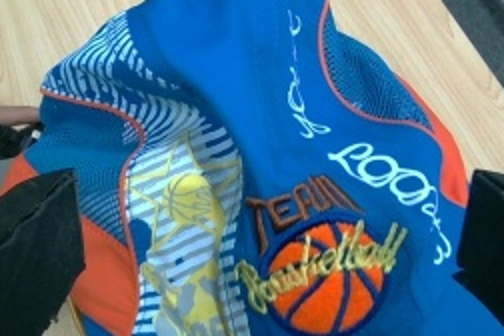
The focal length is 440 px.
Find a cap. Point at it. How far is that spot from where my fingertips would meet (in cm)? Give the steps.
Where the fingertips would meet: pixel (267, 184), depth ≈ 11.2 cm
Cap: pixel (261, 155), depth ≈ 10.3 cm
Ahead = object depth − fingertip depth = 10.3 − 11.2 = -0.9 cm
Right of the fingertips ≈ -0.2 cm
Down from the fingertips ≈ -0.8 cm
Straight-line distance = √(ahead² + right² + down²) = √((-0.9)² + (-0.2)² + (-0.8)²) = 1.2 cm
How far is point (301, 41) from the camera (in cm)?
15.7
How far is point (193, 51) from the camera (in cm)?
11.2
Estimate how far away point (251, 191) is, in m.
0.104
